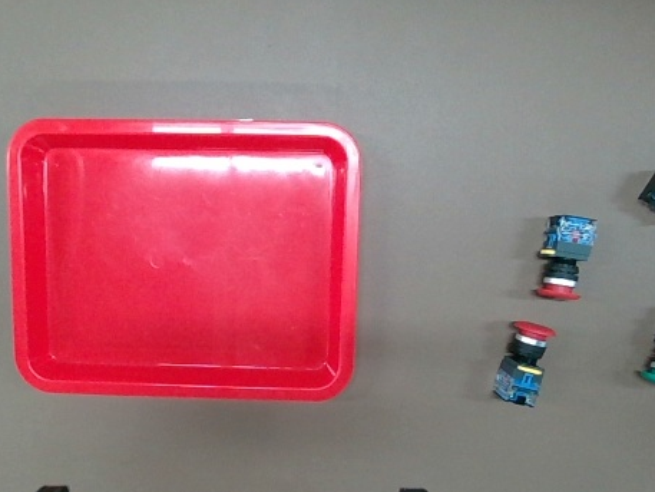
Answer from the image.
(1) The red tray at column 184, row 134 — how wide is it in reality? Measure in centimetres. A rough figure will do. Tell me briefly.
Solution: The red tray at column 184, row 134: about 33 centimetres.
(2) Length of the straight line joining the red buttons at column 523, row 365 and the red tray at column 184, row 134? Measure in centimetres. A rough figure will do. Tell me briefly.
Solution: Roughly 39 centimetres in a straight line.
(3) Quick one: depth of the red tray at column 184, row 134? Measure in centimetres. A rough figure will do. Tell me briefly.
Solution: Maybe 52 centimetres.
